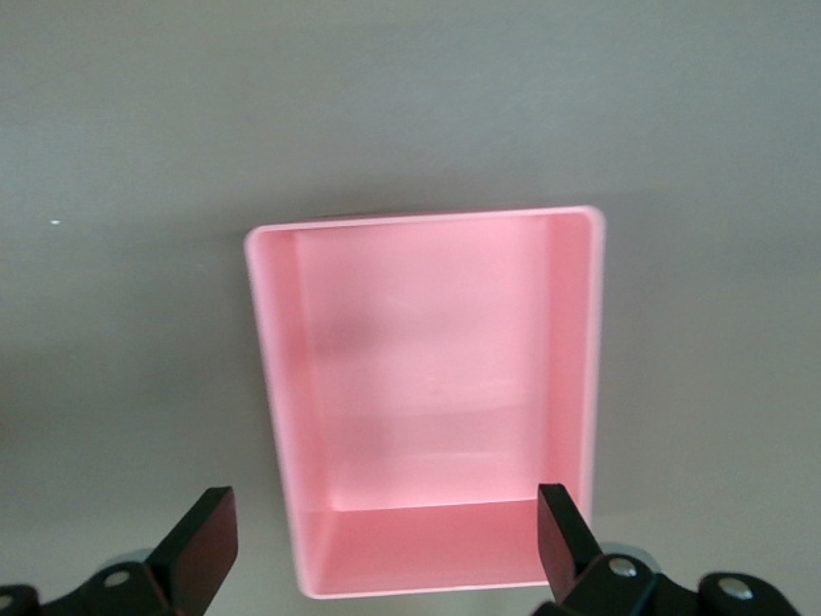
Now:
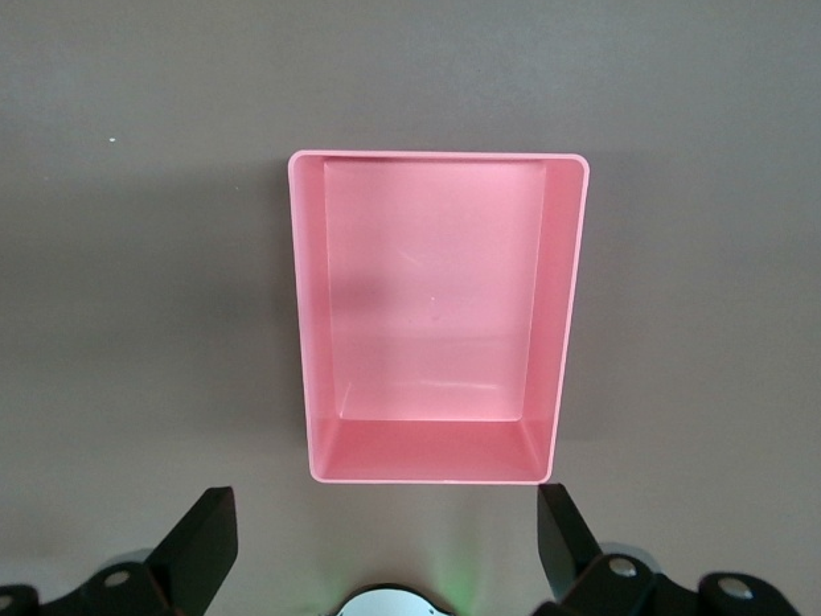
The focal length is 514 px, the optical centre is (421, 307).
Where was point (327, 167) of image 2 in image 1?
[299, 234]
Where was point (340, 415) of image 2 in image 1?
[334, 507]
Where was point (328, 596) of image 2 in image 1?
out of view
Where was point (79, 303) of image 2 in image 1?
[31, 405]
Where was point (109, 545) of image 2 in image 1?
out of view
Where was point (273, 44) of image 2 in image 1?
[227, 104]
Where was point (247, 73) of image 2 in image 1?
[201, 138]
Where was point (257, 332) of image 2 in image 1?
[234, 422]
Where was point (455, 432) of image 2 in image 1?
[468, 518]
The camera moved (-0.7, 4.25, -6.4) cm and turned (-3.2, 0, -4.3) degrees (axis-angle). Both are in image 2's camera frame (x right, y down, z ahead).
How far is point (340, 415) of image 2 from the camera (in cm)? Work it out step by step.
Same point in image 1: (334, 507)
Lens distortion: small
Without the rotation = (334, 507) rotated by (3.2, 0, 4.3) degrees = (322, 468)
Disparity in y = 468 - 415 = 53 px
Pixels from centre = 468 - 307 = 161 px
Depth = (focal length * move down - pixels from centre * move ahead) / disparity = (514 * 4.25 - 161 * (-6.4)) / 53 = (2184.5 - (-1030.4)) / 53 = 3214.9 / 53 = 60.7 cm
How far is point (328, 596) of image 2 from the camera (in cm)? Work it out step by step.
Same point in image 1: out of view, so can't triangulate
Depth by eye ≈ 71.1 cm
